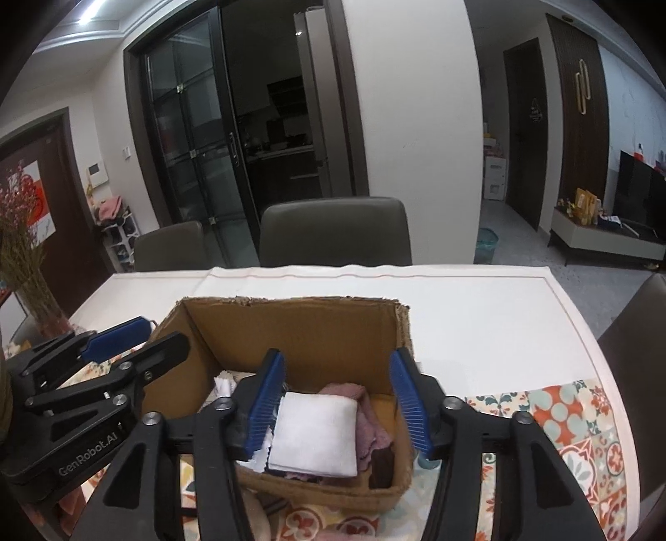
camera range to the spot at pixel (x=193, y=253) (mm):
665
closer: the spot at pixel (x=187, y=147) or the spot at pixel (x=166, y=396):
spot at pixel (x=166, y=396)
closest between the spot at pixel (x=510, y=243) and the spot at pixel (x=523, y=389):
spot at pixel (x=523, y=389)
straight-line distance the spot at pixel (x=510, y=243) to the spot at pixel (x=187, y=147) (mm):
2711
